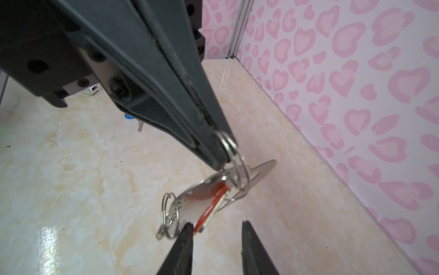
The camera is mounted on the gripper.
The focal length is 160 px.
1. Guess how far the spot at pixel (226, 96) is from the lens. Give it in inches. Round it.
22 in
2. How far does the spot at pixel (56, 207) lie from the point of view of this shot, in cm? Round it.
27 cm
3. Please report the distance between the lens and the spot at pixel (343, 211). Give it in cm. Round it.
40 cm
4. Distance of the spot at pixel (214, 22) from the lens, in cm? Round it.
66 cm
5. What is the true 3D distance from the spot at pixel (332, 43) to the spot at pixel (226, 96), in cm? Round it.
32 cm
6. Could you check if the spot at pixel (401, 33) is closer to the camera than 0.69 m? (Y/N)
Y
